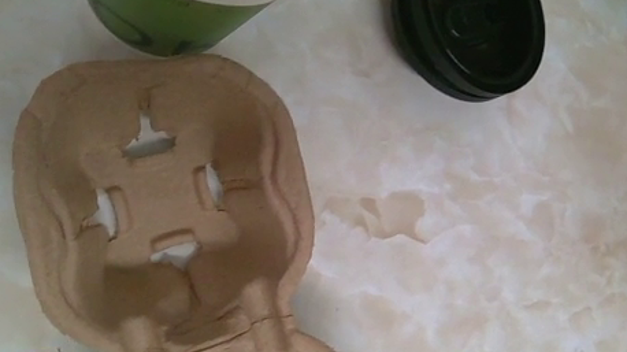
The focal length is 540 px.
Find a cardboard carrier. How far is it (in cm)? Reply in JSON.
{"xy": [160, 191], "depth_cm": 23.5}
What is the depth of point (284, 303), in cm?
21.6
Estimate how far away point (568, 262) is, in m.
0.339
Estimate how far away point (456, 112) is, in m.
0.311
